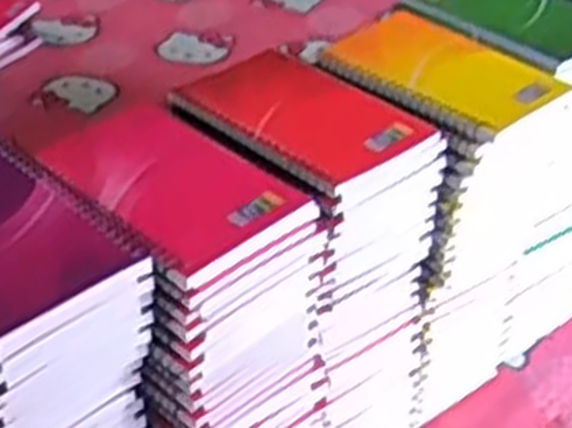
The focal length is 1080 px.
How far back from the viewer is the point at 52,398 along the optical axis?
48.6 cm

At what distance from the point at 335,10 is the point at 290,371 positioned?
0.796 metres

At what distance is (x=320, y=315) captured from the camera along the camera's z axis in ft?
1.976

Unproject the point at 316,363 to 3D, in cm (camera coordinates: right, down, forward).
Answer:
(1.7, 8.3, 60.1)

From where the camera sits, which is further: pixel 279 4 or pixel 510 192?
pixel 279 4

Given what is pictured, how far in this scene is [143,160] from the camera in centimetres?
55.1

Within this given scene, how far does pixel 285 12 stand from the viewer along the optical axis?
4.308 ft

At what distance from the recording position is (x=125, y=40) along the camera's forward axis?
1251mm

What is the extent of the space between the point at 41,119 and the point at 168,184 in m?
0.598

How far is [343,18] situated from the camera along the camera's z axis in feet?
4.232

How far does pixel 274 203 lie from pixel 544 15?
11.23 inches

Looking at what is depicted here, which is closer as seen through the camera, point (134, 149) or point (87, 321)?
point (87, 321)

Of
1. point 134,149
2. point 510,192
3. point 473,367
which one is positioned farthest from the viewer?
point 473,367

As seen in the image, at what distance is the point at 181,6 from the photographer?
4.351 feet

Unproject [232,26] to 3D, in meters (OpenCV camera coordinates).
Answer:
(-0.063, -0.219, 1.268)

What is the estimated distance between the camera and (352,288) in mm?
609

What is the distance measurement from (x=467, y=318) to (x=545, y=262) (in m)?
0.097

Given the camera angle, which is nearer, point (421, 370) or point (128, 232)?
point (128, 232)

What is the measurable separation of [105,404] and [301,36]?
800 millimetres

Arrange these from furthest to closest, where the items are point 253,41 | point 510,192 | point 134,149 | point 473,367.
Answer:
point 253,41 > point 473,367 > point 510,192 > point 134,149

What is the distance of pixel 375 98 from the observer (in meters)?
0.614

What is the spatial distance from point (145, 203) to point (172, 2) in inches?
33.68

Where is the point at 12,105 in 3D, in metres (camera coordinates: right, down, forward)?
(-0.285, -0.113, 1.122)
